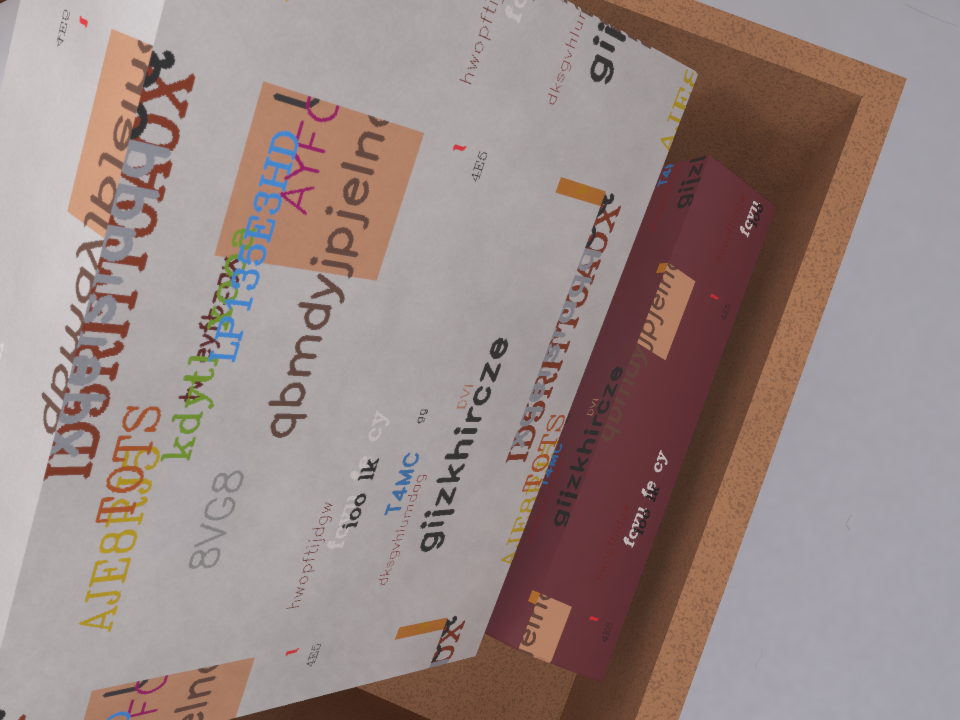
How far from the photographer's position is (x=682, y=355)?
346 mm

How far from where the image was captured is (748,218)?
0.361 metres

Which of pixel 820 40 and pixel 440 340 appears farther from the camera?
pixel 820 40

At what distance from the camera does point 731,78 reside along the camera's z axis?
1.187ft

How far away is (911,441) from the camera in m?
0.487

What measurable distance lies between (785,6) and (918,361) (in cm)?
20.5

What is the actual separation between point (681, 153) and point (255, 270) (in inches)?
10.90

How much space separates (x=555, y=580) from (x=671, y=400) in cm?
7.6

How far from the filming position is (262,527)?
236mm

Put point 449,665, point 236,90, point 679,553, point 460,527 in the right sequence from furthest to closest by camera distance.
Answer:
point 449,665
point 679,553
point 460,527
point 236,90

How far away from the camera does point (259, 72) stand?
0.187 m

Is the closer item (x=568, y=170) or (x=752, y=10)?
(x=568, y=170)

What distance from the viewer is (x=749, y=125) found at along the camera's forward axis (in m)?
0.388

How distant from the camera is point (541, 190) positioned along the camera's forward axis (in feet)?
0.840

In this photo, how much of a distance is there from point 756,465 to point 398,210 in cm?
15.7

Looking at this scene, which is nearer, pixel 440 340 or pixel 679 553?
pixel 440 340

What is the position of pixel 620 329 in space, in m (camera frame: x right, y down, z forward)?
(0.050, -0.011, 0.347)

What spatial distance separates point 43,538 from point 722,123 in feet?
0.994

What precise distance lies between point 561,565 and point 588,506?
22mm

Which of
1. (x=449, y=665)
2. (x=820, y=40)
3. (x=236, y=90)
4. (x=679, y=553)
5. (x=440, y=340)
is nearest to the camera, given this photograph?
(x=236, y=90)

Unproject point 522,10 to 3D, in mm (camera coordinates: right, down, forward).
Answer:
(10, -81, 226)

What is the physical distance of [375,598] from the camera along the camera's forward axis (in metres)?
0.277

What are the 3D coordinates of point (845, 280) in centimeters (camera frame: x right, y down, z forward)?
(18.8, -4.1, 50.3)
